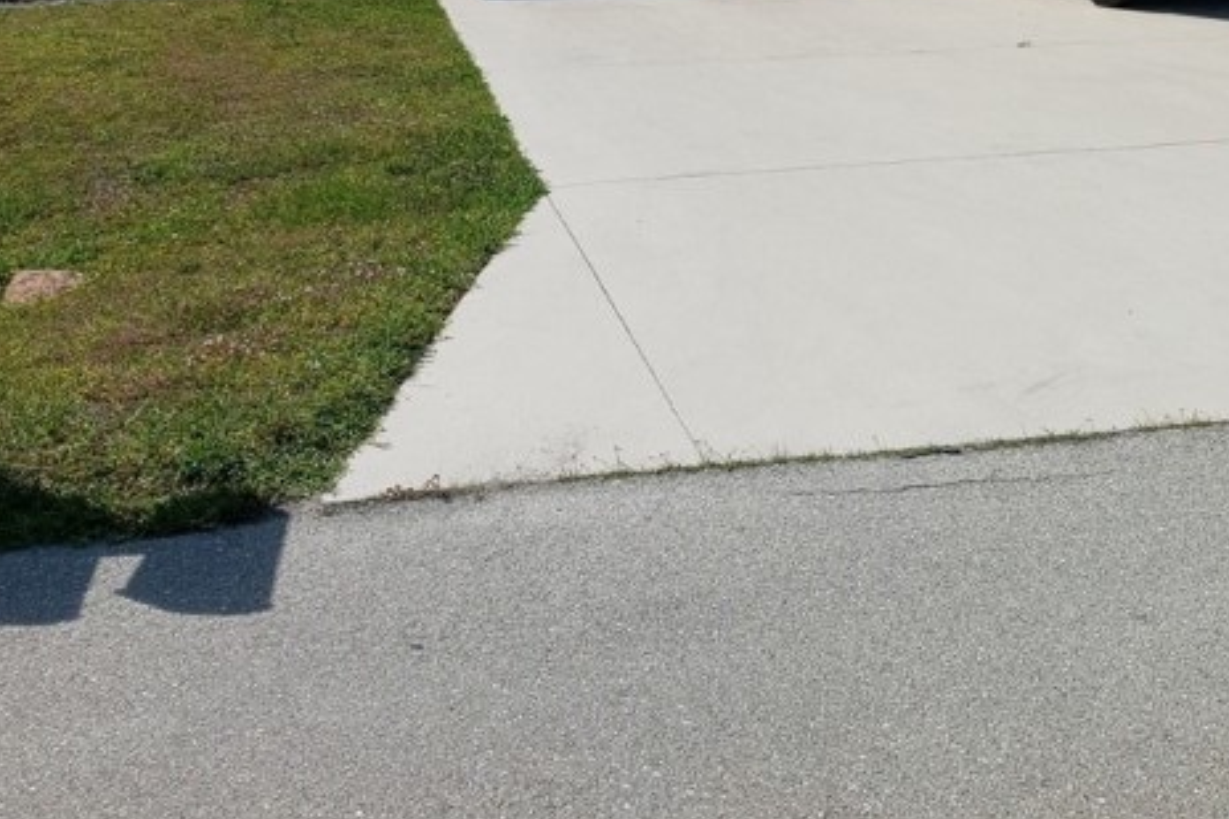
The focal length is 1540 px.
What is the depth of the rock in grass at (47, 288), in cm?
654.7
